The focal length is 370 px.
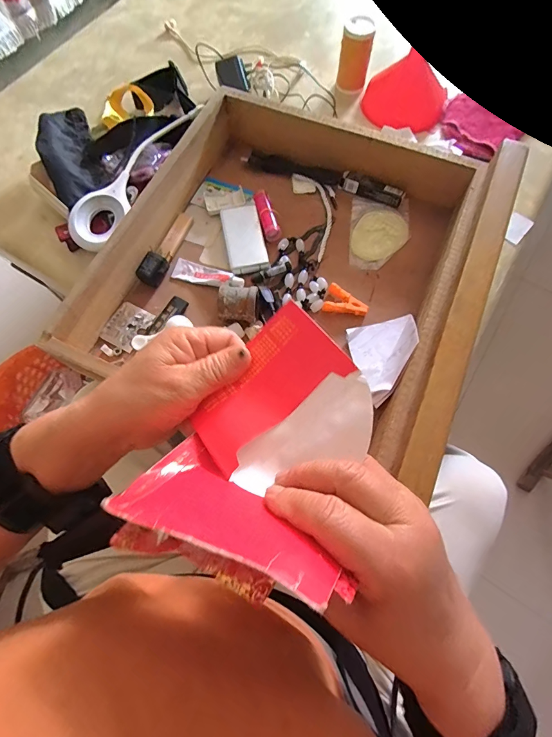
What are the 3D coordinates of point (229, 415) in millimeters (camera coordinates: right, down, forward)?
(-31, 31, 241)

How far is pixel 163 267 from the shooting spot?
0.489 meters

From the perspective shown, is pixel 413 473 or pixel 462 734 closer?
pixel 462 734

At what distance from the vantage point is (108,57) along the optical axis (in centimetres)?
69.4

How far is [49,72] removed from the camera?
0.674 meters

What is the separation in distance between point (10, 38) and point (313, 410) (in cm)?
176.5

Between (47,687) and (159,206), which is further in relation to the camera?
(159,206)

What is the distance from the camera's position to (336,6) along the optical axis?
2.538 ft

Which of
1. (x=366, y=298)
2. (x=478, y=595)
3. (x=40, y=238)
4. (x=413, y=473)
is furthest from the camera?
(x=478, y=595)

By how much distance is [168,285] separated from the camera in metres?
0.497

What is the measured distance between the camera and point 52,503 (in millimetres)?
249

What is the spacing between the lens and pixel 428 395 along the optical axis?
0.331 meters

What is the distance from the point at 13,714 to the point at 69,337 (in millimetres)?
335

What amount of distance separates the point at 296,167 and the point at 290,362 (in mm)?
430

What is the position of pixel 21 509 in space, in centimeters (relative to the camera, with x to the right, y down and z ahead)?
(-16.4, 9.1, 23.7)

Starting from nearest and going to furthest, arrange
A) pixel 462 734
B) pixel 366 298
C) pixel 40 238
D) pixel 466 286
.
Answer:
pixel 462 734, pixel 466 286, pixel 366 298, pixel 40 238

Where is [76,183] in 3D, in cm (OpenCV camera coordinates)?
(-27.7, -25.6, 51.0)

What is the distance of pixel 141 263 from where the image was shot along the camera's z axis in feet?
1.538

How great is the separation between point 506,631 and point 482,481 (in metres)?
0.701

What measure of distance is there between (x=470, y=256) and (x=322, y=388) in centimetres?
26.9

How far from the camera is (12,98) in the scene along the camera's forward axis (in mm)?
639

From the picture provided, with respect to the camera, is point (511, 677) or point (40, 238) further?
point (40, 238)

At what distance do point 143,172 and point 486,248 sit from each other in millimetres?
454
